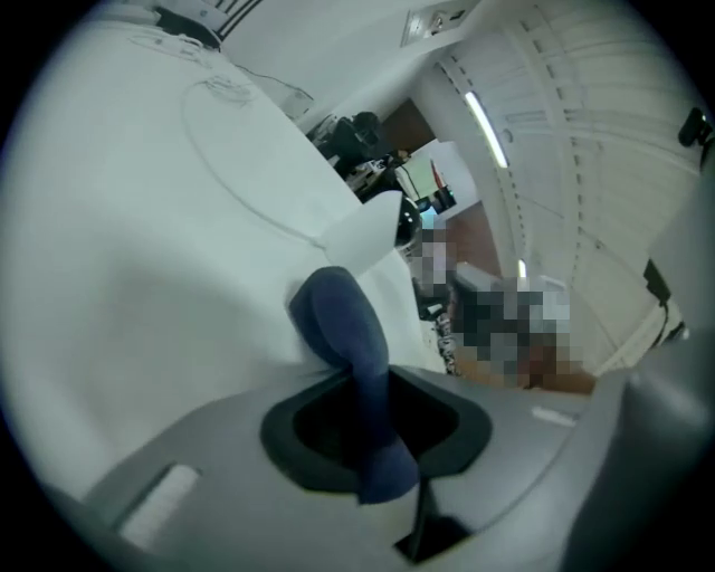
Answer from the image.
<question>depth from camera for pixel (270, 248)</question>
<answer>12.7 cm</answer>
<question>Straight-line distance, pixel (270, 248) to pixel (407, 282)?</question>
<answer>38.2 cm</answer>
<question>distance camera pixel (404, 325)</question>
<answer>29.4 cm</answer>
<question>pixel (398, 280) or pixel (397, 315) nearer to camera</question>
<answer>pixel (397, 315)</answer>
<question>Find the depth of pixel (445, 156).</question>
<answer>383.8 cm</answer>
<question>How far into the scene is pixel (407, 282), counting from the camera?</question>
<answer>45.6 cm</answer>
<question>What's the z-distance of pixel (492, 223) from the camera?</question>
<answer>337.1 cm</answer>
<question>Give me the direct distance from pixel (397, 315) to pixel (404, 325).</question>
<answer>2.8 cm</answer>
